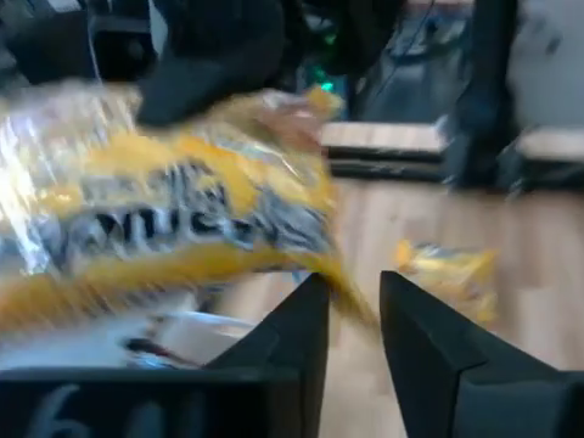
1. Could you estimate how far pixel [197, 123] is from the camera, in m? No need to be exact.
0.12 m
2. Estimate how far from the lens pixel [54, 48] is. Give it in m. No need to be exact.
2.91 m
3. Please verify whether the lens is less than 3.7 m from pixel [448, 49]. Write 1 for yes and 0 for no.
1
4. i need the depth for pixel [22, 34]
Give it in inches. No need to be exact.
113 in
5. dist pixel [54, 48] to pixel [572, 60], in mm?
3664 mm
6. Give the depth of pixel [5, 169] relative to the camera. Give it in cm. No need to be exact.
11 cm
